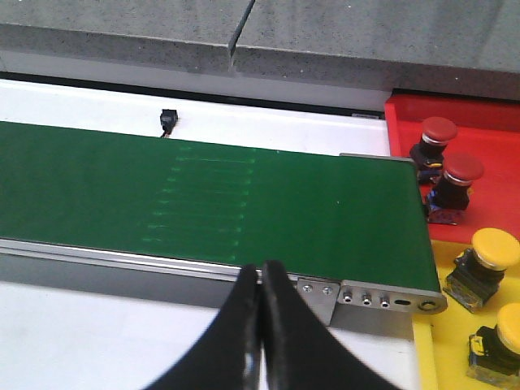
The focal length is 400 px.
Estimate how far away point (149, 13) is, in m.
0.58
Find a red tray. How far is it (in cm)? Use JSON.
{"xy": [488, 125], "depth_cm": 55.1}
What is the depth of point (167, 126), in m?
0.54
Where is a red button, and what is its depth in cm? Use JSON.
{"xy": [439, 129], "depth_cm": 43.4}
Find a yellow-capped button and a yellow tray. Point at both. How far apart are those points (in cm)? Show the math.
Yellow-capped button: at (497, 248), depth ≈ 32.7 cm
Yellow tray: at (441, 333), depth ≈ 35.4 cm
Difference in the image plane ≈ 8.6 cm
Depth difference = 35.4 − 32.7 = 2.7 cm
Total distance = √(difference in the image plane² + depth difference²) = √(8.6² + 2.7²) = 9.0 cm
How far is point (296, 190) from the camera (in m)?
0.38
